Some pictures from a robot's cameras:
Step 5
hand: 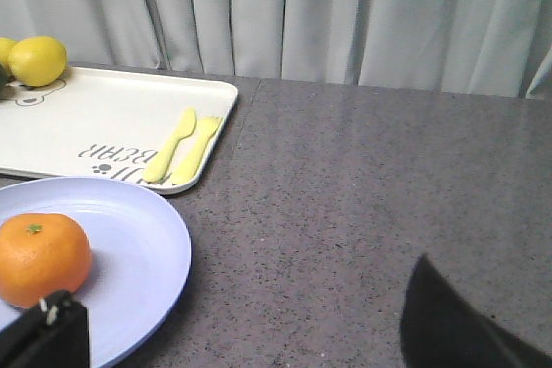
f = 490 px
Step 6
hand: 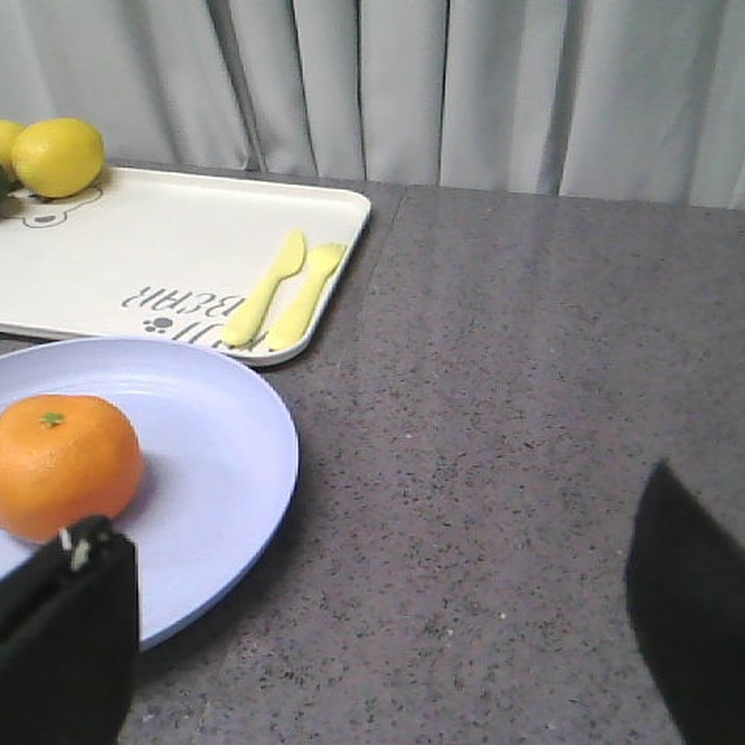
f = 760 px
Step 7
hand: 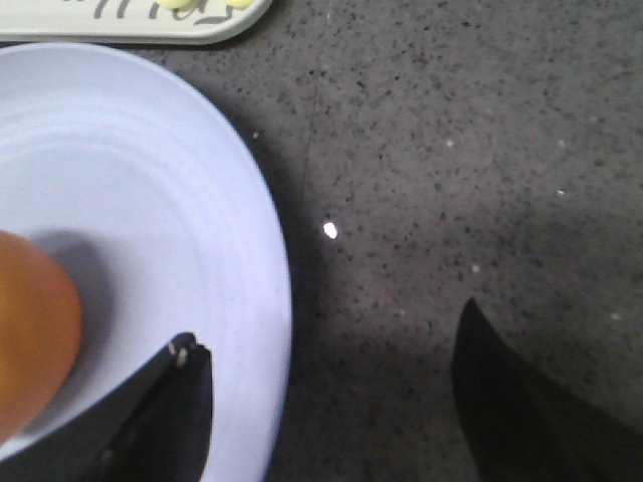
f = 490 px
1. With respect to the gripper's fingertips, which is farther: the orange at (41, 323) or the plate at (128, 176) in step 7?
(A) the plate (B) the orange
A
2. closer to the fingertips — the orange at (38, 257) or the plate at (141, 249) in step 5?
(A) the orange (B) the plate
A
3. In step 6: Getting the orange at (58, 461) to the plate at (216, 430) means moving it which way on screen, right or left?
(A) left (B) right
B
